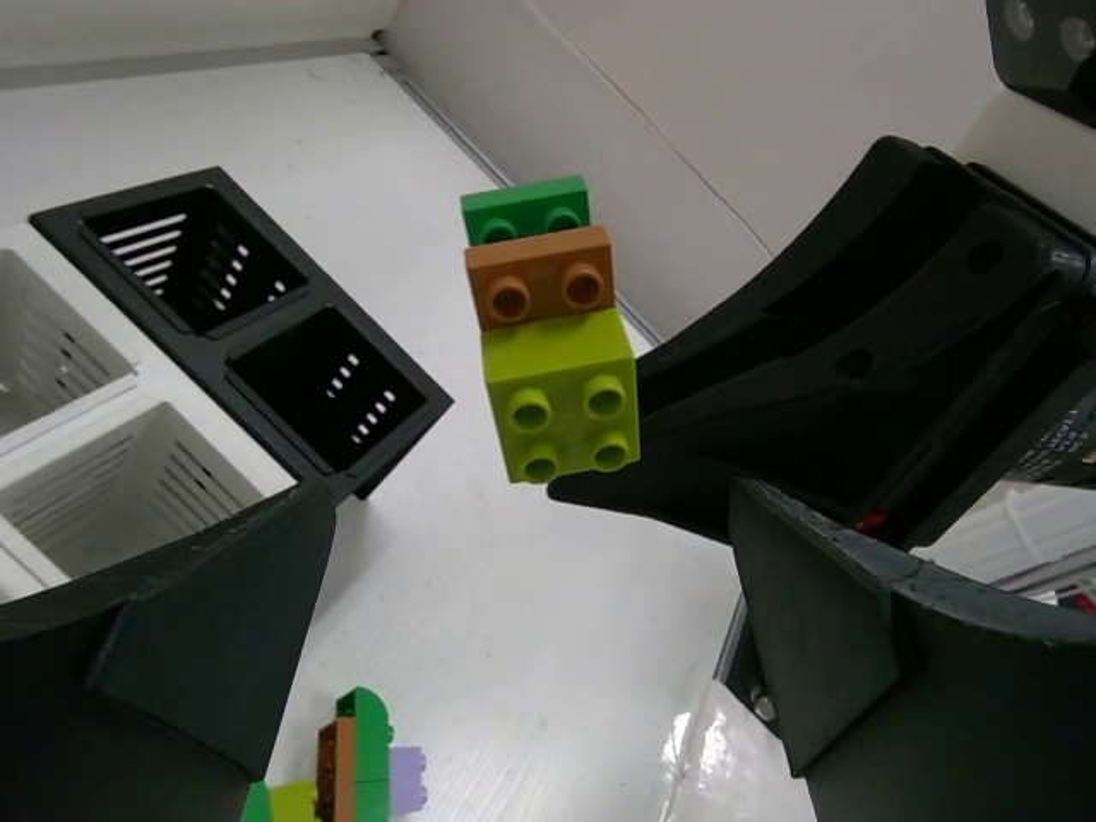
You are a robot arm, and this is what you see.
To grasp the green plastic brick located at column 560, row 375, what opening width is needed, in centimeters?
3.0 cm wide.
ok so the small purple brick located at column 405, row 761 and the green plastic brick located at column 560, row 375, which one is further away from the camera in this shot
The more distant is the small purple brick.
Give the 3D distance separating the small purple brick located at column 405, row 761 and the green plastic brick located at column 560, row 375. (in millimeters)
It's about 309 mm.
